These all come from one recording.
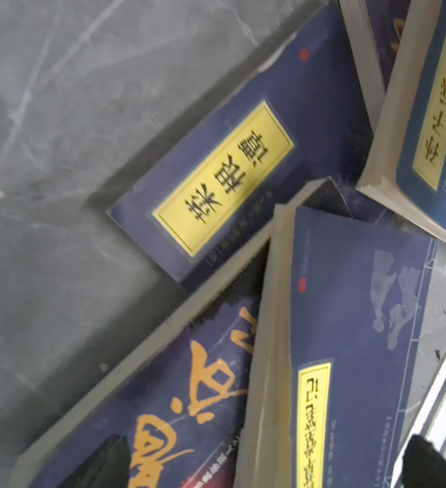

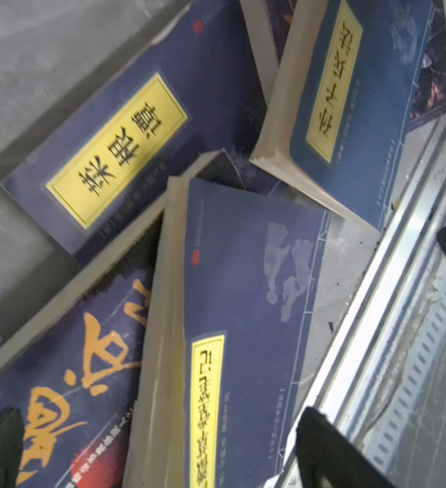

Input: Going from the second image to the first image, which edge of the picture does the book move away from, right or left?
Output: left
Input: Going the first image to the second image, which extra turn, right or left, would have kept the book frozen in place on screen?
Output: left
